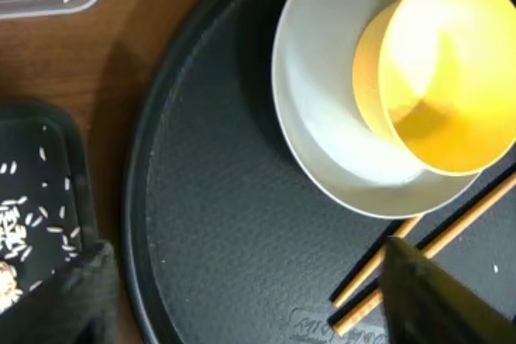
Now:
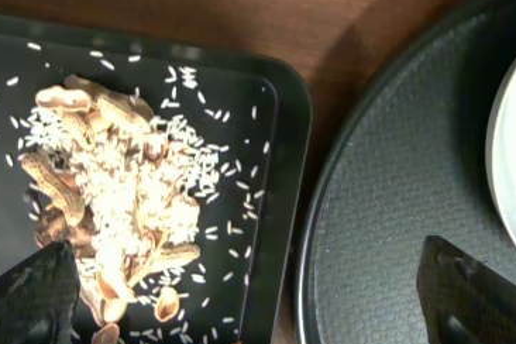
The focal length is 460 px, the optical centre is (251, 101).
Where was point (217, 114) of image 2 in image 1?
[3, 168]
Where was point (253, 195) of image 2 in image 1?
[69, 235]
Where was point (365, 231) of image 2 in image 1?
[195, 229]
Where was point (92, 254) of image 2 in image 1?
out of view
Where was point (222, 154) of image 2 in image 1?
[21, 206]
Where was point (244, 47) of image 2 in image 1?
[10, 92]
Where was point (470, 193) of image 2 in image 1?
[279, 161]
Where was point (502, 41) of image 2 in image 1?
[263, 16]
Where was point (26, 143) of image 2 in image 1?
out of view
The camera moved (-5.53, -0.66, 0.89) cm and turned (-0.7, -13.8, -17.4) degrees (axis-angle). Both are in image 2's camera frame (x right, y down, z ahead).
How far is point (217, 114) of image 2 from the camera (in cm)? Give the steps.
In image 1: (3, 168)
Lens distortion: small
Corrected for the turn = (3, 168) rotated by (0.7, 13.8, 17.4) degrees = (124, 102)
Shift in x = 124 - 217 = -93 px
Pixels from centre = 124 - 251 = -127 px
Depth = (focal length * move right - pixels from centre * move ahead) / shift = (460 * (-5.53) - (-127) * 0.89) / (-93) = (-2543.8 - (-113.03)) / (-93) = -2430.77 / (-93) = 26.1 cm
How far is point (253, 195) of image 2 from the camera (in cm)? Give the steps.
In image 1: (69, 235)
Lens distortion: small
Corrected for the turn = (69, 235) rotated by (0.7, 13.8, 17.4) degrees = (159, 180)
Shift in x = 159 - 253 = -94 px
Pixels from centre = 159 - 251 = -92 px
Depth = (focal length * move right - pixels from centre * move ahead) / shift = (460 * (-5.53) - (-92) * 0.89) / (-94) = (-2543.8 - (-81.88)) / (-94) = -2461.92 / (-94) = 26.2 cm
